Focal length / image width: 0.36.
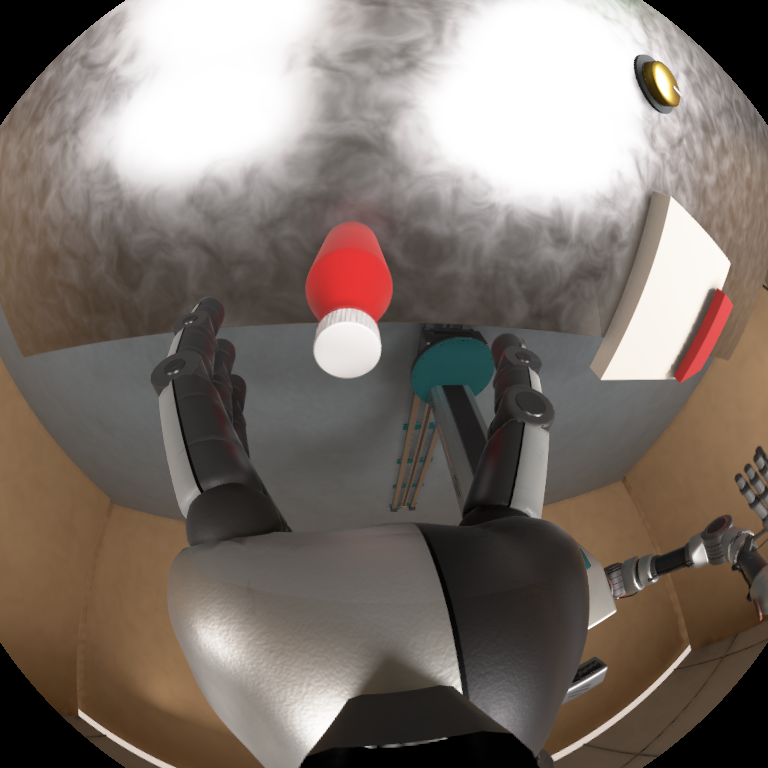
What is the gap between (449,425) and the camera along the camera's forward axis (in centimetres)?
117.3

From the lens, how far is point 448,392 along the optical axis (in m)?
1.33

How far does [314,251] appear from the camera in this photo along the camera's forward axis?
0.32 m

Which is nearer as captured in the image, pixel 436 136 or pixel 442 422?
pixel 436 136

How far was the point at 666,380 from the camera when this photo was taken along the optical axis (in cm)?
204.1

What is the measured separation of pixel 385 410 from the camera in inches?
71.41

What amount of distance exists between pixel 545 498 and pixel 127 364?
5.01 metres

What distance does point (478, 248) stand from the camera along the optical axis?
0.33m

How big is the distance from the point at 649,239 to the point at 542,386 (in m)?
1.72

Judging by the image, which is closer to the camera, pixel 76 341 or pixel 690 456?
pixel 76 341

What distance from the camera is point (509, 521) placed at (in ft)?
0.15

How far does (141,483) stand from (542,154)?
4085 mm

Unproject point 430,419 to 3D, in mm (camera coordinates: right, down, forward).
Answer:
(318, 243, 1879)

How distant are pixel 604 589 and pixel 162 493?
13.036 feet

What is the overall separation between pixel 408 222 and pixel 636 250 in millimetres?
434

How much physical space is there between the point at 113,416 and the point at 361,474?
2.33m

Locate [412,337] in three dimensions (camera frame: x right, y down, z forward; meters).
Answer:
(0.152, -0.248, 1.469)

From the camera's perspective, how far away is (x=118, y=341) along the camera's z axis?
1.21 m

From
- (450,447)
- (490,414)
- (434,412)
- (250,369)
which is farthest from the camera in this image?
(490,414)

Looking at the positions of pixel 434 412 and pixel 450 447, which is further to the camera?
pixel 434 412

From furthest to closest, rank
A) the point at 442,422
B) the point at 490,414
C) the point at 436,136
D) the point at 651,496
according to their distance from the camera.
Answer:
the point at 651,496 > the point at 490,414 > the point at 442,422 > the point at 436,136

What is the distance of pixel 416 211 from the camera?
0.964 feet

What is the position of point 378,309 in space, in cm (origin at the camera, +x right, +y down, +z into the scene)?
(-0.3, -4.7, 17.1)
